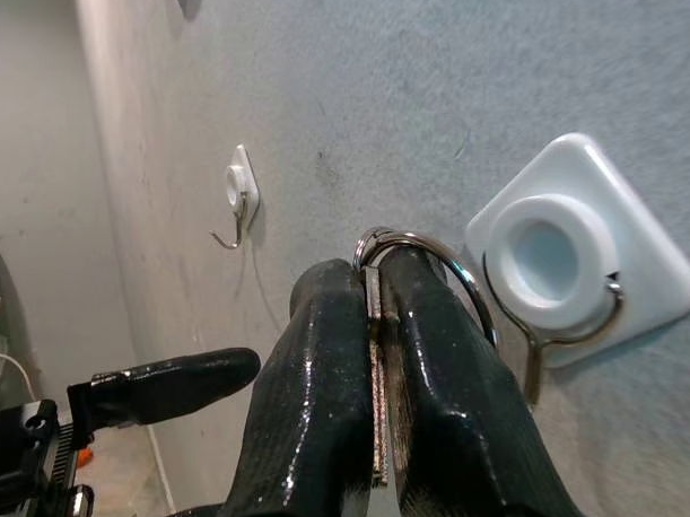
Q1. For this image, determine the depth of the surface at column 425, row 242. Use a full sentence.
A1. From the viewpoint of this photo, the surface at column 425, row 242 is 0.112 metres away.

Q2. Which is nearer to us in this shot, the surface at column 614, row 403 or the surface at column 42, row 410? Use a full sentence.
A2. Of the surface at column 614, row 403 and the surface at column 42, row 410, the one in front from the camera's view is the surface at column 614, row 403.

Q3. Could you estimate how far the surface at column 201, row 75 is from the camera? Use a full sentence.
A3. Looking through the camera, the surface at column 201, row 75 is about 0.327 metres away.

Q4. How much distance separates the camera from the surface at column 391, row 141? Use a full sentence.
A4. The distance from the camera to the surface at column 391, row 141 is 0.147 metres.

Q5. Quick one: the surface at column 185, row 397 nearer the lens than the surface at column 434, row 291? (Y/N)
A5. N

Q6. how far the surface at column 42, row 410 from the surface at column 434, row 291
Use a full sentence.
A6. The direct distance between the surface at column 42, row 410 and the surface at column 434, row 291 works out to 0.166 metres.

